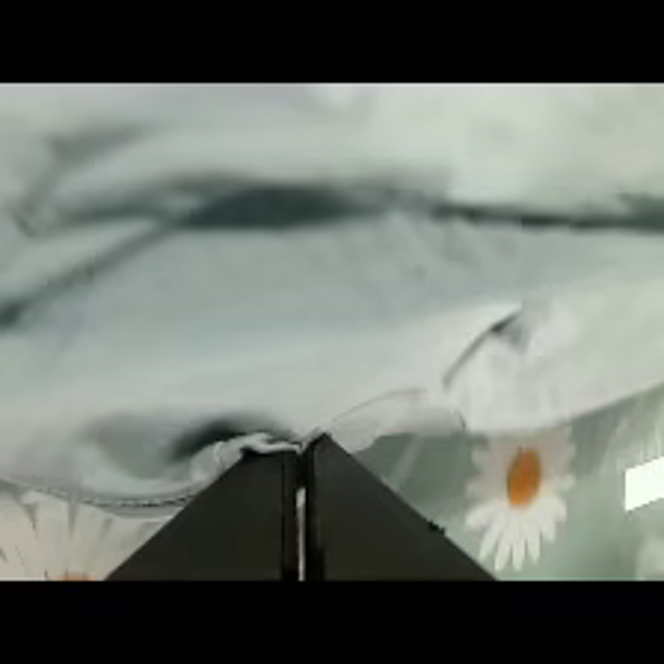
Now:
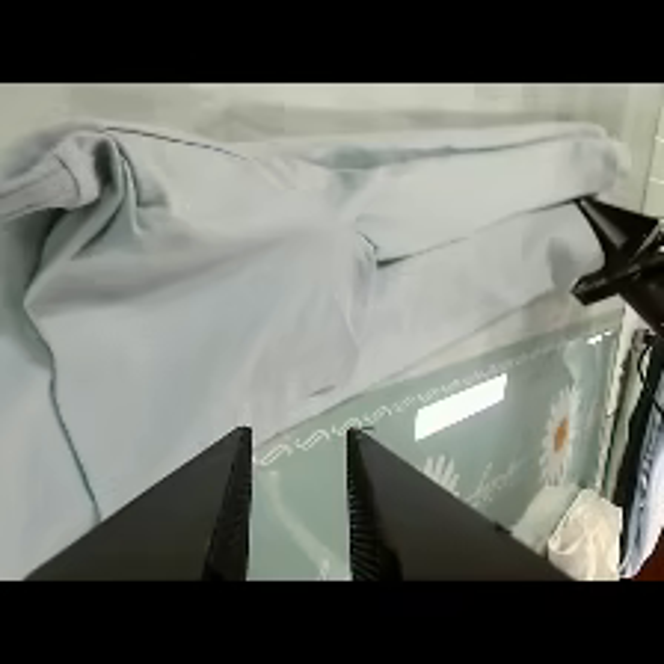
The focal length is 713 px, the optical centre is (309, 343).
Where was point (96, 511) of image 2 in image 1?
[64, 315]
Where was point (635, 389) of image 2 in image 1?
out of view
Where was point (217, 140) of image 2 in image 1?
out of view
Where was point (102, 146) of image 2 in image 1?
out of view
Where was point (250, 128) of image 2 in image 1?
out of view
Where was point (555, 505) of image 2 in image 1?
out of view
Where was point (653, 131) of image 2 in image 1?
out of view
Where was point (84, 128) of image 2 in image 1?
out of view
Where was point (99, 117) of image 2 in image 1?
out of view
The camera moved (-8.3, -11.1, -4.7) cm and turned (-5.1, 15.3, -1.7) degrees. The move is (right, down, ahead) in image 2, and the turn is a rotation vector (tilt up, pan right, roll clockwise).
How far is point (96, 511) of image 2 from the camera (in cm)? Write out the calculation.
Same point in image 1: (64, 315)
Lens distortion: small
Without the rotation = (64, 315) rotated by (5.1, -15.3, 1.7) degrees = (-178, 230)
Parallax in y = 230 - 511 = -281 px
Pixels from centre = 230 - 343 = -113 px
Depth = (focal length * move down - pixels from centre * move ahead) / parallax = (713 * (-11.1) - (-113) * (-4.7)) / (-281) = (-7914.3 - 531.1) / (-281) = -8445.4 / (-281) = 30.1 cm
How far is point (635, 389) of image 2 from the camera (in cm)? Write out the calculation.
Same point in image 1: out of view, so can't triangulate
Estimated depth ~ 97.9 cm
